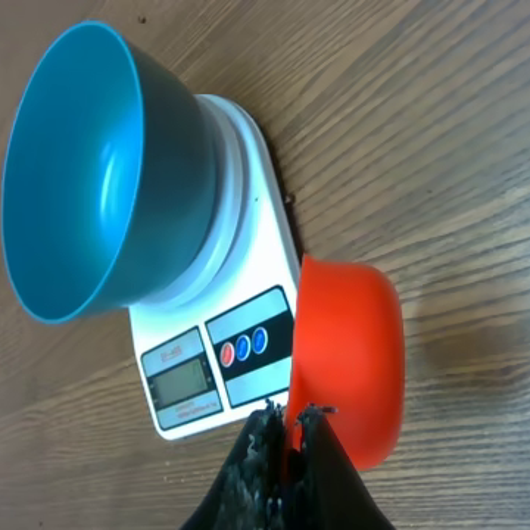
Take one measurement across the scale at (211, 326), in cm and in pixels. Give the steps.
Physical size ~ 20.9 cm
Edge pixels: (202, 430), (232, 102)
Size in the image = sqrt((232 - 202)**2 + (430 - 102)**2) = 329 px
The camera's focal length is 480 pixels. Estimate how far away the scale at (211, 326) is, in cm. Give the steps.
Depth = focal length * physical size / size in the image = 480 * 20.9 / 329 = 30.5 cm
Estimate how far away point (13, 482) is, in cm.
50.2
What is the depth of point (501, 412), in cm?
20.7
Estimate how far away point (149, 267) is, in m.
0.24
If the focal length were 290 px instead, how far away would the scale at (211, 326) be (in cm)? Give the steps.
Depth = focal length * physical size / size in the image = 290 * 20.9 / 329 = 18.4 cm
